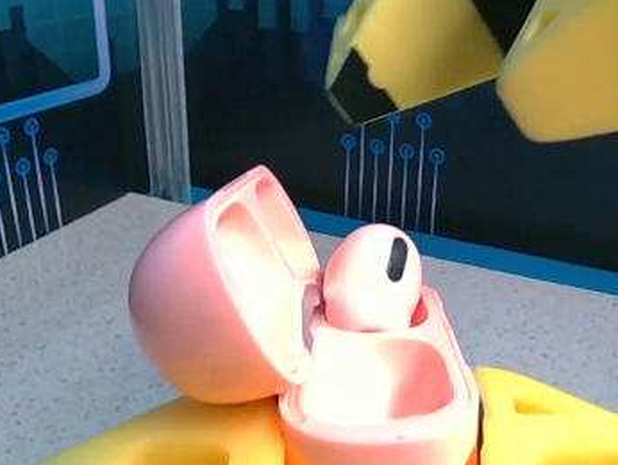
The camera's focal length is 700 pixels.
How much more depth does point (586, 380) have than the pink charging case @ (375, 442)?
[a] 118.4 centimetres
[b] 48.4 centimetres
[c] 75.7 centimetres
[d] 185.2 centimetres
b
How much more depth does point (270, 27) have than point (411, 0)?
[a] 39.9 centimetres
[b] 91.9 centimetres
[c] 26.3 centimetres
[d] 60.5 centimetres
d
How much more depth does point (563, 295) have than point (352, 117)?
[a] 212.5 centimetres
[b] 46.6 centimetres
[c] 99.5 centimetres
b
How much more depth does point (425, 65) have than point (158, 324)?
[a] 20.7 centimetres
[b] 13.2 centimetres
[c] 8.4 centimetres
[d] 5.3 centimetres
b
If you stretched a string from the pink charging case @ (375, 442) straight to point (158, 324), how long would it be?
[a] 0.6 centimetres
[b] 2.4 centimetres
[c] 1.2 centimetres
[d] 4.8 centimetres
b
